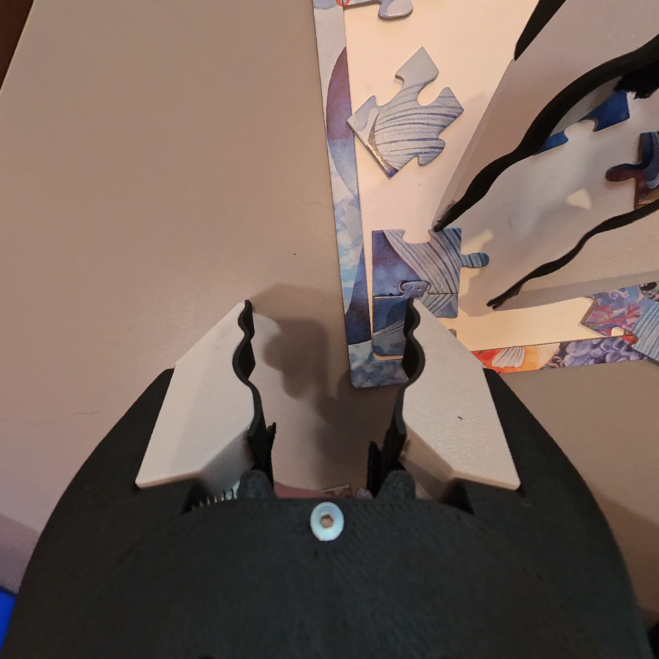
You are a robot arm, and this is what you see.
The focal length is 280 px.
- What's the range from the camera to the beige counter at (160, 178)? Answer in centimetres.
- 14.1 centimetres
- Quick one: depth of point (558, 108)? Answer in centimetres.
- 8.6 centimetres
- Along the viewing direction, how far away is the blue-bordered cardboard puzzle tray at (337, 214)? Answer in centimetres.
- 14.4 centimetres
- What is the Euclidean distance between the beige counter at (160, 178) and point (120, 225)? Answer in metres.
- 0.033 metres
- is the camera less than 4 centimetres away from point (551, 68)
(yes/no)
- no
